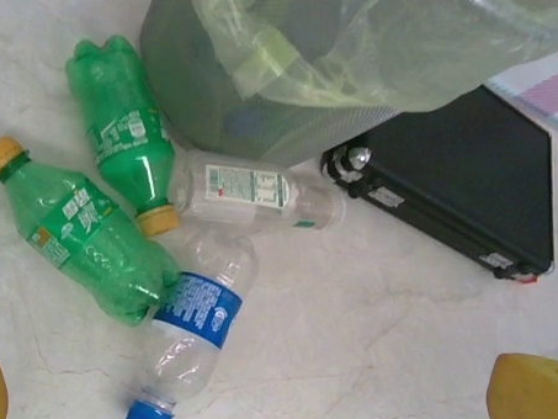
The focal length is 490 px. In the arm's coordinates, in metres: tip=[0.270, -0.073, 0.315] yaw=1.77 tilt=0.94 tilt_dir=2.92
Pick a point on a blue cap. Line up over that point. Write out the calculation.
Blue cap: pixel (145, 418)
Going straight down, the gripper lands at: (37, 385)
Error right in the picture: about 0.069 m
Error up in the picture: about -0.021 m
Picture right, in the arm's axes = (cos(yaw), sin(yaw)) = (cos(1.77), sin(1.77)) = (-0.198, 0.980)
Picture up, in the arm's axes = (-sin(yaw), cos(yaw)) = (-0.980, -0.198)
Move = error right * picture right + error up * picture up = 0.069 * (-0.198, 0.980) + (-0.021) * (-0.980, -0.198) = (0.007, 0.072) m
New position = tip + move = (0.270, -0.073) + (0.007, 0.072) = (0.277, -0.001) m
Distance to move = sqrt(0.007^2 + 0.072^2) = 0.072 m
Lined up before the move (within 0.02 m)? 0.072 >= 0.02, so no
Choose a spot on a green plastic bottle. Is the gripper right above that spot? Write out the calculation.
Green plastic bottle: pixel (64, 215)
Going straight down, the gripper lands at: (37, 385)
Error right in the picture: about -0.004 m
Error up in the picture: about 0.106 m
Picture right, in the arm's axes = (cos(yaw), sin(yaw)) = (cos(1.77), sin(1.77)) = (-0.198, 0.980)
Picture up, in the arm's axes = (-sin(yaw), cos(yaw)) = (-0.980, -0.198)
Move = error right * picture right + error up * picture up = -0.004 * (-0.198, 0.980) + 0.106 * (-0.980, -0.198) = (-0.103, -0.025) m
New position = tip + move = (0.270, -0.073) + (-0.103, -0.025) = (0.167, -0.098) m
Distance to move = sqrt((-0.103)^2 + (-0.025)^2) = 0.106 m
Lined up (within 0.02 m)? 0.106 >= 0.02, so no
